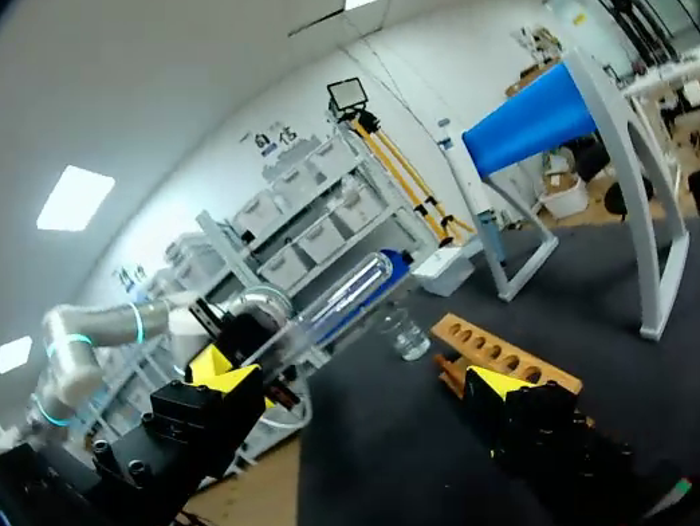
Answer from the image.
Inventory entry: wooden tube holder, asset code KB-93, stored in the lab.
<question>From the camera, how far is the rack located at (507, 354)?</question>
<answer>0.220 meters from the camera.</answer>
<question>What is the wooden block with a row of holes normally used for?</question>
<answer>Holding test tubes</answer>
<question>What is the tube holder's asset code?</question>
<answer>KB-93</answer>
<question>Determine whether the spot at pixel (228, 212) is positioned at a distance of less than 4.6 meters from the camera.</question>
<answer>yes</answer>
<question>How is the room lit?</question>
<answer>It is brightly lit by rectangular white ceiling panels.</answer>
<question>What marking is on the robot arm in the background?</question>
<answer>It has glowing cyan rings around its joints.</answer>
